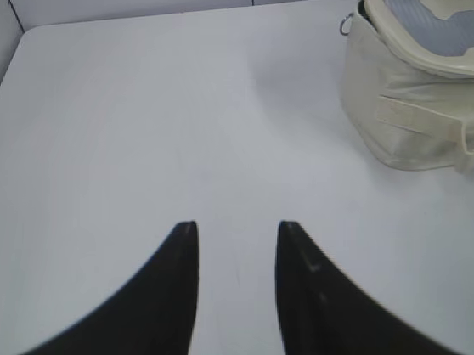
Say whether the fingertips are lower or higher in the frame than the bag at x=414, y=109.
Lower
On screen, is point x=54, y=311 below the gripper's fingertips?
Yes
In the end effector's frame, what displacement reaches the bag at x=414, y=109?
Right by 17.2cm, then down by 4.1cm, then forward by 28.0cm
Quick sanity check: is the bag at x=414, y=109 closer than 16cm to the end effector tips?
No
